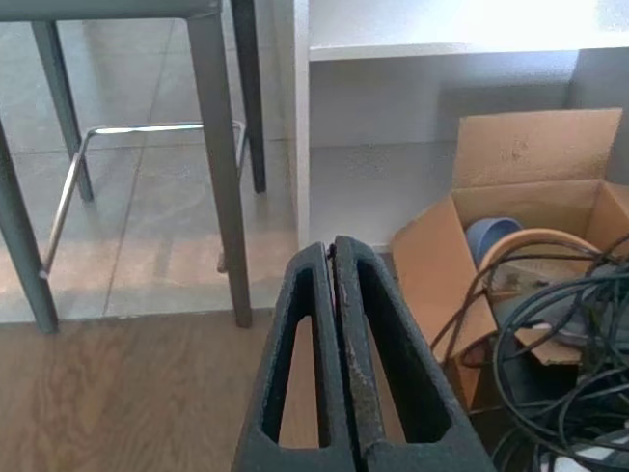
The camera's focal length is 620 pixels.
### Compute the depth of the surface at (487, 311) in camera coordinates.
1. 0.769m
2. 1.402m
1

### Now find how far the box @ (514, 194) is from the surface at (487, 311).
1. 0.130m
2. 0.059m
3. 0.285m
3

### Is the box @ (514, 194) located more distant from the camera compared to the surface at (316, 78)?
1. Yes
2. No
2

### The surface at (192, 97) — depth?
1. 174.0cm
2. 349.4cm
1

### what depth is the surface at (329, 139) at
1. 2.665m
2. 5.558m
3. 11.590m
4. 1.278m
4

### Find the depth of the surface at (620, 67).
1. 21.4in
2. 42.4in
2

